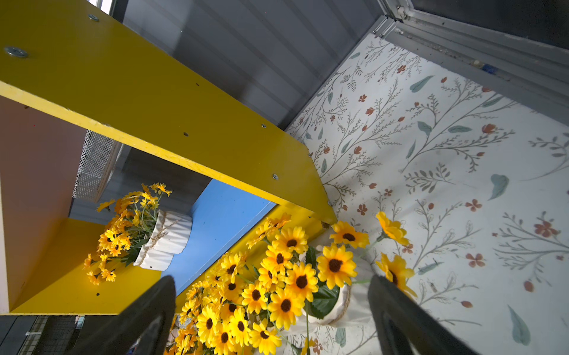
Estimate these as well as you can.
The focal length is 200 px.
[request] Seen in this image, does the gripper lie right or left of the blue board located at (228, 211)?
[reply] right
[request] Compared with the blue board located at (228, 211), is the sunflower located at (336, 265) closer to the camera or farther from it?
[reply] closer
[request] The sunflower remains still. In the picture, must the blue board located at (228, 211) travel down or up to get to it?
[reply] down
[request] which way do i move the gripper sideways to get away from the sunflower?
[reply] left
